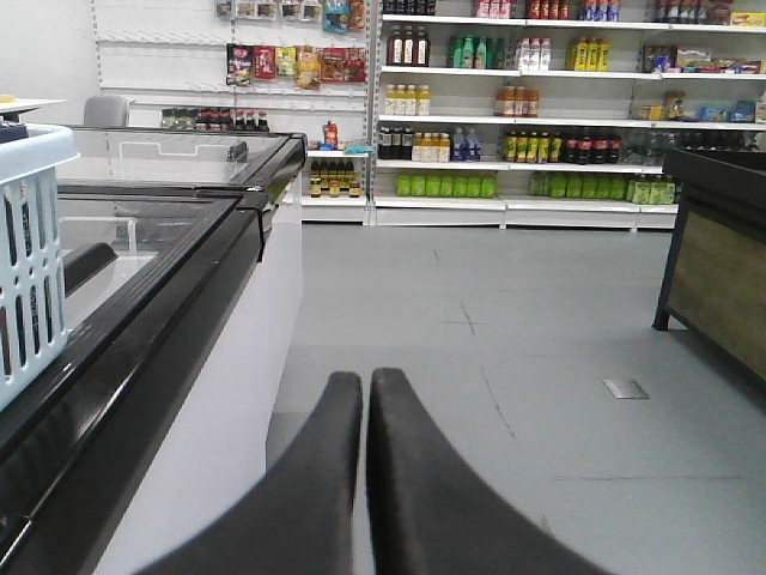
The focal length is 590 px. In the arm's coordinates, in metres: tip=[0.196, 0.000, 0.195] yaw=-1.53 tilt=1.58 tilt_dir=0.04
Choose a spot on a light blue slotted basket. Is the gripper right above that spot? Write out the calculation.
Light blue slotted basket: pixel (30, 258)
Where the gripper would land: below the image
Gap right in the image ≈ -0.194 m
Gap up in the image ≈ 0.238 m
Image right, in the arm's axes = (cos(yaw), sin(yaw)) = (cos(-1.53), sin(-1.53)) = (0.041, -0.999)
Image up, in the arm's axes = (-sin(yaw), cos(yaw)) = (0.999, 0.041)
Move = gap right · image right + gap up · image up = -0.194 · (0.041, -0.999) + 0.238 · (0.999, 0.041) = (0.230, 0.204) m
New position = tip + move = (0.196, 0.000) + (0.230, 0.204) = (0.426, 0.204) m
Distance to move = √(0.230² + 0.204²) = 0.307 m
Lined up (within 0.02 m)? 0.307 ≥ 0.02, so no
